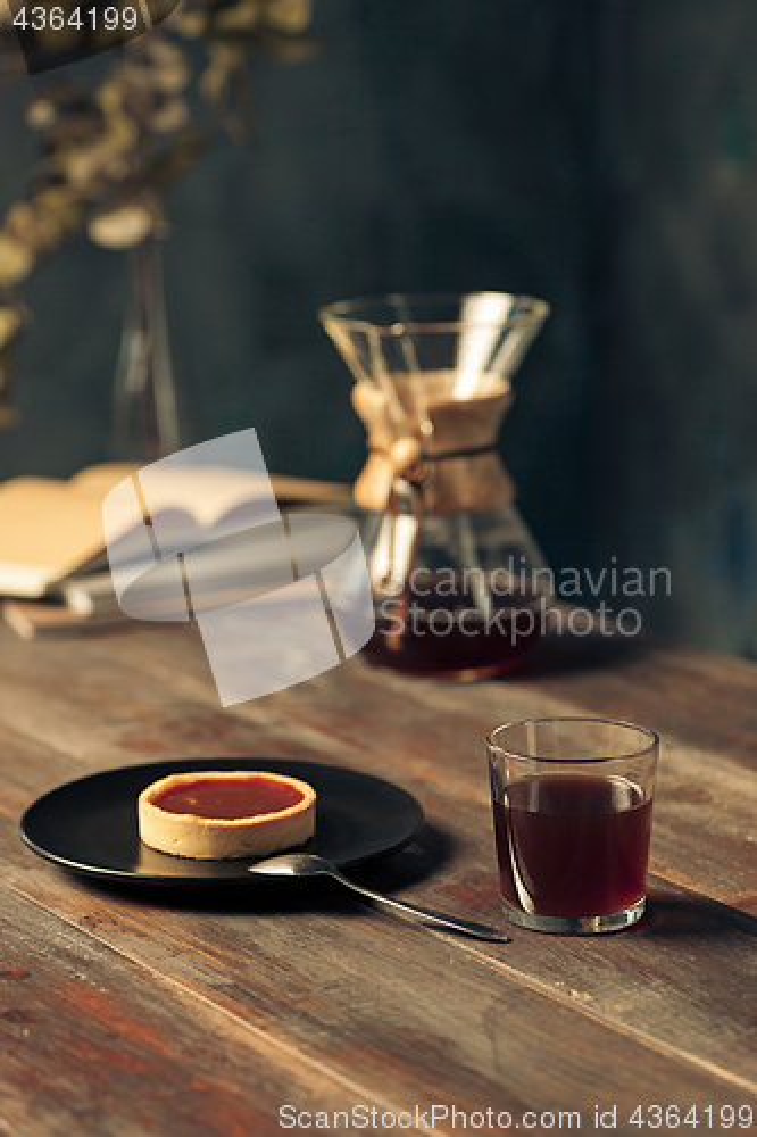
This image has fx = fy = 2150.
Of the black plate and the glass coffee carafe, which one is farther from the camera? Answer: glass coffee carafe
what is distance of pixel (x=628, y=781) to the camera
Give it in metres. Answer: 0.949
Which is further into the scene, the small tart or pixel (x=439, y=485)? Answer: pixel (x=439, y=485)
please estimate depth for the metal spoon
Give it in metres. Answer: 0.962
distance from the small tart at (x=226, y=815) to the drinking glass at (x=574, y=822), in metres? Answer: 0.172
Could you tell me how far apart the glass coffee carafe at (x=444, y=480) and the black plate at (x=121, y=853) really are, in metres? Answer: 0.407
What depth would a depth sensor at the camera report for the drinking glass, in metres? Answer: 0.937
Could you figure out which of pixel (x=503, y=910) and pixel (x=389, y=360) is farther away? Answer: pixel (x=389, y=360)
